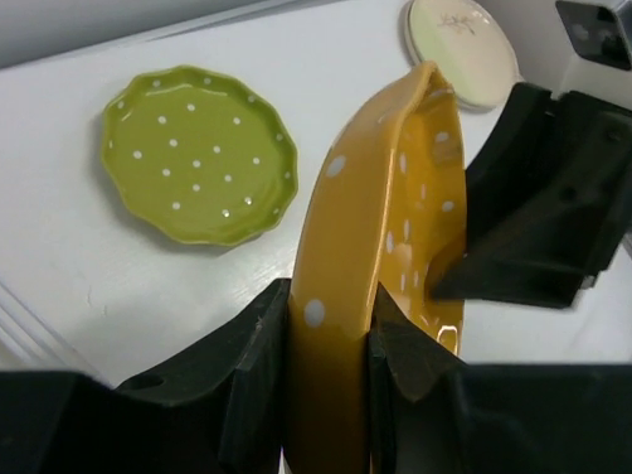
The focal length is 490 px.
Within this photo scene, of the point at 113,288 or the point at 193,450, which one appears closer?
the point at 193,450

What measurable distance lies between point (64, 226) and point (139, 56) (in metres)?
0.19

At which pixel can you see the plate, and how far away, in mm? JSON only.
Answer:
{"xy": [354, 231], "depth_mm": 114}

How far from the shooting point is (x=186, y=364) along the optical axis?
8.5cm

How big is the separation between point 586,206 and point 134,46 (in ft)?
1.51

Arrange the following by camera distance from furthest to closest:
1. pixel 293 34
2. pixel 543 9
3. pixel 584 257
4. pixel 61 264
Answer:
pixel 543 9
pixel 293 34
pixel 61 264
pixel 584 257

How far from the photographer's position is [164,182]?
47.1cm

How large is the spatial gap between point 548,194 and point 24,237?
0.40 m

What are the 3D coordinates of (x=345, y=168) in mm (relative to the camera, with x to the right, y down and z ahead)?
(7, -17, 123)

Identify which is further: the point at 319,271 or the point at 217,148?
the point at 217,148

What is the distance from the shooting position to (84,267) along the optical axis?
1.398 feet

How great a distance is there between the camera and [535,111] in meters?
0.26

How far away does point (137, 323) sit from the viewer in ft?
1.42

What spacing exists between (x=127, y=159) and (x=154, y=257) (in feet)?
0.31

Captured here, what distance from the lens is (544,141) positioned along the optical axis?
26.4 cm

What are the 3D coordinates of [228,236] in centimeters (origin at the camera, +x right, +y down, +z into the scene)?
(-8.4, -0.1, 47.9)

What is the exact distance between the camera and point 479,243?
234mm

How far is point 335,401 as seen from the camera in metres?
0.11
